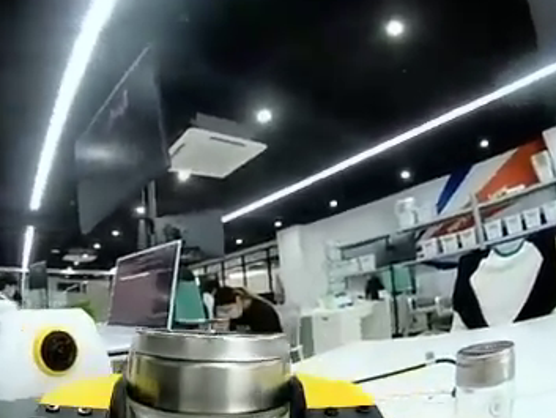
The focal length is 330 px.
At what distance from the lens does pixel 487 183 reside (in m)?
4.469

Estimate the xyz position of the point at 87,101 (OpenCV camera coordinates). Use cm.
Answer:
(-179.8, -109.0, 273.0)

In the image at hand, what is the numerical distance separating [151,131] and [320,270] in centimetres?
535.5

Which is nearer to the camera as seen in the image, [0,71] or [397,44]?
[0,71]

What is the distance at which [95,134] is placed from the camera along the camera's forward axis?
0.937 metres

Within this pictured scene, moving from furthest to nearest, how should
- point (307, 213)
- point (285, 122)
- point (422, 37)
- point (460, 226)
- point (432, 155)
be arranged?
point (307, 213)
point (432, 155)
point (460, 226)
point (285, 122)
point (422, 37)

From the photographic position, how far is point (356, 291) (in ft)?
18.124

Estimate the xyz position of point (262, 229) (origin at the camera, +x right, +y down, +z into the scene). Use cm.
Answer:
(-29.2, 38.0, 619.6)

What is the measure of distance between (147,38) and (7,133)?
2038 mm

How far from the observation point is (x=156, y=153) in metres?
0.689

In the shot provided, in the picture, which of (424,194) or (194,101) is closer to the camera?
(194,101)

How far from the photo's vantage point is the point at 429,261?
4811mm

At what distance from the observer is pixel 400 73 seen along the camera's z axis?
3.187 metres

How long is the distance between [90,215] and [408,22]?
294.1cm

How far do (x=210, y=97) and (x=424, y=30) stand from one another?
223.7 centimetres

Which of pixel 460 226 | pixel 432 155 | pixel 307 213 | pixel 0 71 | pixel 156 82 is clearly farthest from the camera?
pixel 307 213

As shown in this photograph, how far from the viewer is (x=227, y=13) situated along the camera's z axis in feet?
7.331

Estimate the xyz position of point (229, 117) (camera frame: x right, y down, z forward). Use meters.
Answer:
(-0.512, -1.012, 3.545)

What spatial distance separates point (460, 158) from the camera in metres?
4.914

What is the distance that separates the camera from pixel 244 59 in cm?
275.1

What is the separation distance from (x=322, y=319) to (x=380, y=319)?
99.4 centimetres

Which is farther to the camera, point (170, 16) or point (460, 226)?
point (460, 226)

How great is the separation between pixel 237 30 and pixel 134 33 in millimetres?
820
